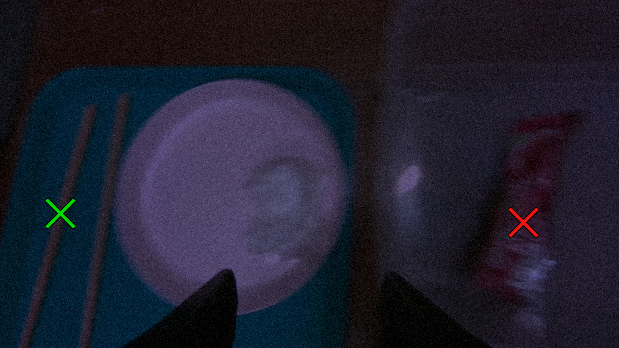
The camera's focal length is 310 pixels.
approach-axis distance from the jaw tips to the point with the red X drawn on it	10.4 cm
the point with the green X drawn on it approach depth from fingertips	17.0 cm
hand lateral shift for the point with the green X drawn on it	Left 22.7 cm
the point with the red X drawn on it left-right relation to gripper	Right
